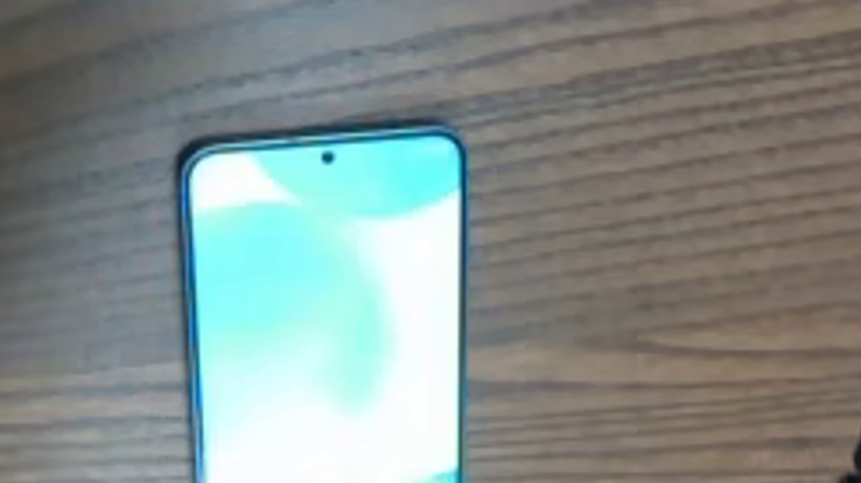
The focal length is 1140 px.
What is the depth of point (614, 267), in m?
0.33
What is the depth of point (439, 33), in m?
0.30
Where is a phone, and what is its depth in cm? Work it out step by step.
Position in the image: (320, 215)
Edges: (194, 408), (464, 392)
Span in the image = √((464 − 194)² + (408 − 392)²) = 270 px
Actual span ≈ 7.4 cm
Depth = focal length × actual span ÷ span in the image = 1140 × 7.4 ÷ 270 = 31.2 cm
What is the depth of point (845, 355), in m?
0.35
